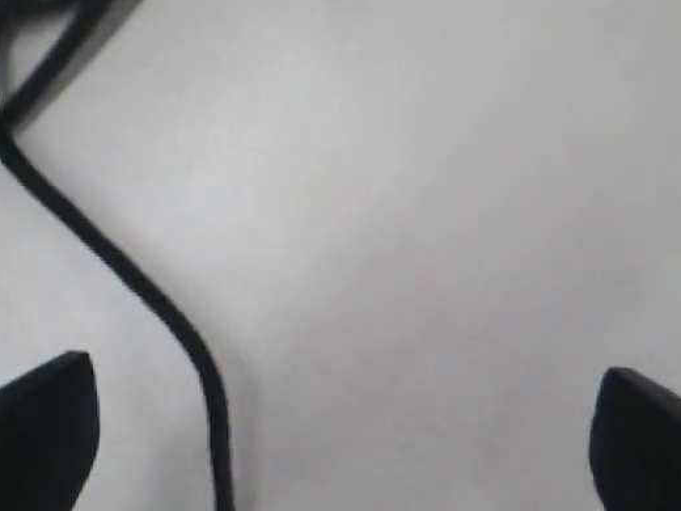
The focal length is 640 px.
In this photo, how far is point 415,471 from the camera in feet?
0.718

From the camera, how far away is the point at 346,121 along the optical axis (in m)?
0.211

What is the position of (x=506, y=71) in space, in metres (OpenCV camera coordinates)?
(0.054, -0.060, 0.212)

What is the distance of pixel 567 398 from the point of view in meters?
0.220

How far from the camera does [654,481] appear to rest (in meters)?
0.102

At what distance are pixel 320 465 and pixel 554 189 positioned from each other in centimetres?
12.1

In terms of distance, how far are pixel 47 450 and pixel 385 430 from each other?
134 mm

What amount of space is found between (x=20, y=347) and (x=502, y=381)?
159mm

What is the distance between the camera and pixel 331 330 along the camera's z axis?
216 mm

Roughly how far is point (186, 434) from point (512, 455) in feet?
0.358

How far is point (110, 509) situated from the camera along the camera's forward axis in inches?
8.43

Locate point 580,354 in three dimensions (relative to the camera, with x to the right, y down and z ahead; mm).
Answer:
(81, 33, 220)

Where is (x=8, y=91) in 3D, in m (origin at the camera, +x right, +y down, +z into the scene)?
(-0.106, -0.053, 0.206)

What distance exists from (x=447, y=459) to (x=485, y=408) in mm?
21

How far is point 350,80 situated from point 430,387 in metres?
0.105

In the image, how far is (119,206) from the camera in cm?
21.0

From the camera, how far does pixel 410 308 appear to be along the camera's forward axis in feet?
0.710

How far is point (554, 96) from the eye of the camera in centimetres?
21.3
